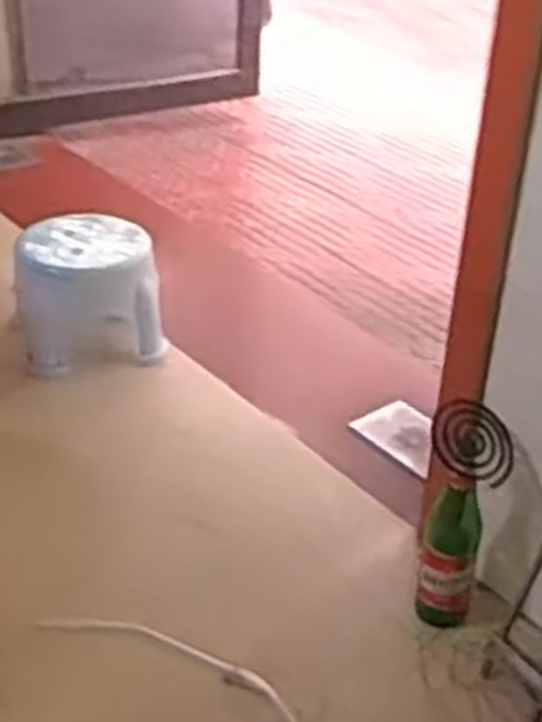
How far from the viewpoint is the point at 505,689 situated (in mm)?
1340

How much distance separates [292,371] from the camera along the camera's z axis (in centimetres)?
233.2

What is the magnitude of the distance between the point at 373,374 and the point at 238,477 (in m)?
0.52

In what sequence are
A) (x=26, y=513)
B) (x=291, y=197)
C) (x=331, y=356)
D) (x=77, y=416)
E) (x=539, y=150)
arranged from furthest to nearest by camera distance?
(x=291, y=197), (x=331, y=356), (x=77, y=416), (x=26, y=513), (x=539, y=150)

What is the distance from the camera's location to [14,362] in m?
2.02

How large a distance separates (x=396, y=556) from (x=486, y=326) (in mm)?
412

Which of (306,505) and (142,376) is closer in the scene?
(306,505)

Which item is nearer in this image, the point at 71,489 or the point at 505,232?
the point at 505,232

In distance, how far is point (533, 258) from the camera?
1.27 meters

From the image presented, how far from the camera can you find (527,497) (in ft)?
4.46

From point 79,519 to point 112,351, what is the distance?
0.41m

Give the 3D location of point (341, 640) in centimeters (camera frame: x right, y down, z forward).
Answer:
(9.5, 37.4, 142.6)

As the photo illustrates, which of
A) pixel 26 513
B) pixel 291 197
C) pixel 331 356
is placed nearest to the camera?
pixel 26 513

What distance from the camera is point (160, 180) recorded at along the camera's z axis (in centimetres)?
287.0

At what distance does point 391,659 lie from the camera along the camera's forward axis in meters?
1.39

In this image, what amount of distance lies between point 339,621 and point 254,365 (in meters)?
1.05

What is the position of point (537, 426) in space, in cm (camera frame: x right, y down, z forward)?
(32.7, 8.0, 131.0)

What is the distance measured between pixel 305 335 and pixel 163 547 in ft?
2.78

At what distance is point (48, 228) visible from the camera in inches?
77.86

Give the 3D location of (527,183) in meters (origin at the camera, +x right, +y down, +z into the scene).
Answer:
(0.297, -0.205, 1.243)

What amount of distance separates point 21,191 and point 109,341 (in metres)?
0.98

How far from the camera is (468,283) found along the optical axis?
1344 millimetres
